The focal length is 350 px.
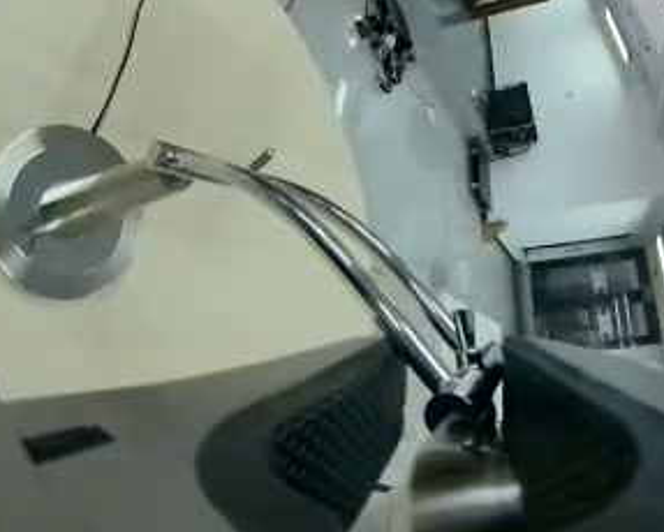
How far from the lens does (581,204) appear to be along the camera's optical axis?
3.72m

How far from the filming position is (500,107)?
411.1cm

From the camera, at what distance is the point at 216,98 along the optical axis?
1.517ft

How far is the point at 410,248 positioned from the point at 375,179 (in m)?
0.69

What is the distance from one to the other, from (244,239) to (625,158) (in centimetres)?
500.1

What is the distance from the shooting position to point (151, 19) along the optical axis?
0.37 metres

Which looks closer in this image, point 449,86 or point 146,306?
point 146,306

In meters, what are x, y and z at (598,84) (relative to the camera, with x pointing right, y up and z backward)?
(3.791, 2.559, -3.594)

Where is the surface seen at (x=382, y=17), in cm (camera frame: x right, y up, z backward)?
(28.1, 192.8, -230.5)

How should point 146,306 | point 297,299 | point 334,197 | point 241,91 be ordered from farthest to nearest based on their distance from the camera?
point 334,197 → point 297,299 → point 241,91 → point 146,306

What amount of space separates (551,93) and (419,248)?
362.3 cm

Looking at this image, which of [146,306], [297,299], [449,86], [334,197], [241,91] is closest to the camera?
[146,306]

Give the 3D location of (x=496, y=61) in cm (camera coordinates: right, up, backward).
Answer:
(255.8, 334.4, -461.8)

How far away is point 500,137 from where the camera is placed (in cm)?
418.3

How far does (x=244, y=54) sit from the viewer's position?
49.2 centimetres

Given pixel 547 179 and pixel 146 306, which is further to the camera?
pixel 547 179

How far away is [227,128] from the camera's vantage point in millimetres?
484

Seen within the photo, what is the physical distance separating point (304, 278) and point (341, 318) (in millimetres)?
127

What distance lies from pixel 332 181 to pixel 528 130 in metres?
4.52

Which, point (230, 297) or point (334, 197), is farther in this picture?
point (334, 197)

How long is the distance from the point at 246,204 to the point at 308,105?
0.790 feet

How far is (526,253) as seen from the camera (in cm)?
535.8

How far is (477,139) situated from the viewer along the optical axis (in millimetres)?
4306
